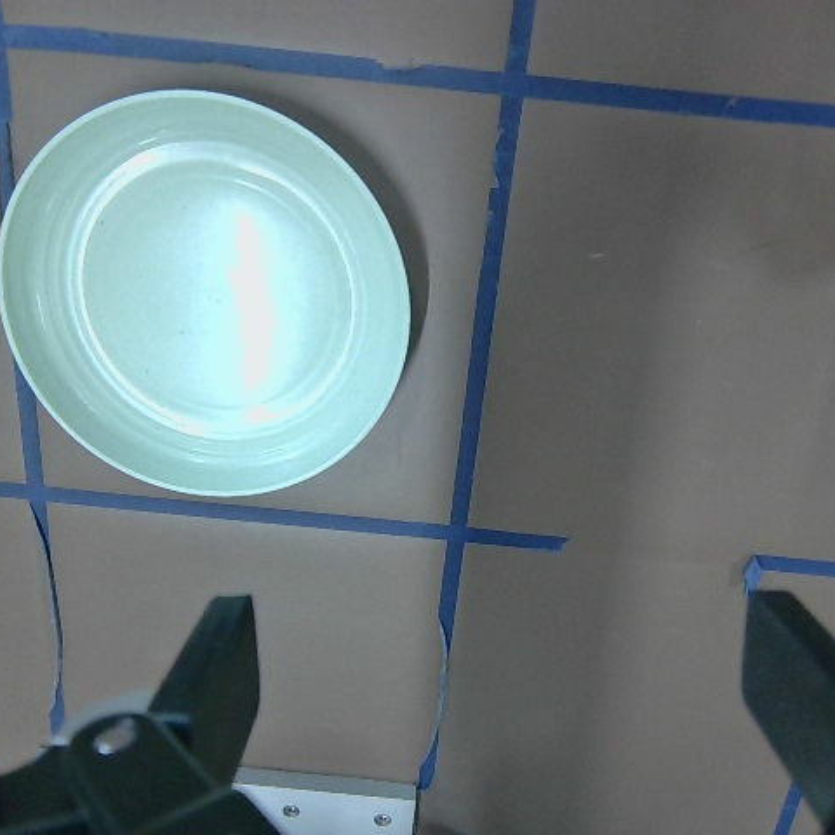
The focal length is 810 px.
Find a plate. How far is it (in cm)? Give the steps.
Position in the image: (204, 300)
Opposite edges: (202, 91), (202, 493)
Size in pixels = 493 − 91 = 402 px
Real size ≈ 19.5 cm
Depth = focal length × real size / size in pixels = 810 × 19.5 / 402 = 39.3 cm
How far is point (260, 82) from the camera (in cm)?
37.0
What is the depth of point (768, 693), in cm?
13.5
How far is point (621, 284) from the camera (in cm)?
40.0
